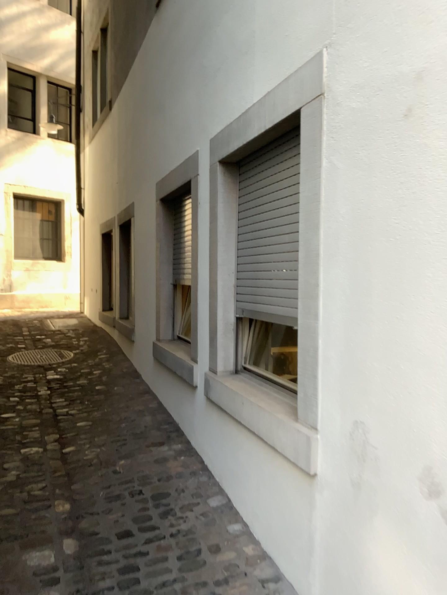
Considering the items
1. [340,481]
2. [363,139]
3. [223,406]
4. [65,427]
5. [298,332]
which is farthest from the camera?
[65,427]

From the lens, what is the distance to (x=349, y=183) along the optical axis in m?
1.53

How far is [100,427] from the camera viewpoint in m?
3.44

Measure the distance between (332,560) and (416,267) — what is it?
103 cm

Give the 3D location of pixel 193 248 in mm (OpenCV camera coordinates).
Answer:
(-197, -298, 3145)

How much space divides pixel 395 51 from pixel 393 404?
94cm

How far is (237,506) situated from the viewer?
7.93 ft

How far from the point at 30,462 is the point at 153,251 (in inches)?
75.5

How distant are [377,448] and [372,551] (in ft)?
0.99

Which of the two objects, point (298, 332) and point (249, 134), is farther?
point (249, 134)

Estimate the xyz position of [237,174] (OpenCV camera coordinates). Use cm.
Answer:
(7, -65, 267)

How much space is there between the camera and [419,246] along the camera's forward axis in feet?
4.07

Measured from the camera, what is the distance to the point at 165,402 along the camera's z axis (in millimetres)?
3760

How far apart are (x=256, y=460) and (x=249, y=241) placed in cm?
105

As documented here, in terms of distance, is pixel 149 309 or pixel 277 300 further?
pixel 149 309

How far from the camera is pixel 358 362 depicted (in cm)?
150

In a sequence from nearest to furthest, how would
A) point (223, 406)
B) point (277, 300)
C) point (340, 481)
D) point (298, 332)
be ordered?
point (340, 481)
point (298, 332)
point (277, 300)
point (223, 406)

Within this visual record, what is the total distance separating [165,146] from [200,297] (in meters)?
1.47

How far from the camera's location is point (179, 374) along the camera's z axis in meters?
3.52

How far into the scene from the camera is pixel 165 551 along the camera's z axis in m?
2.13

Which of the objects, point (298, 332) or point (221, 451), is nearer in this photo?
point (298, 332)

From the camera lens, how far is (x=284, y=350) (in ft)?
7.77

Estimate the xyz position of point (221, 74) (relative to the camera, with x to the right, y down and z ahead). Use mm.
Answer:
(-17, -1178, 2646)
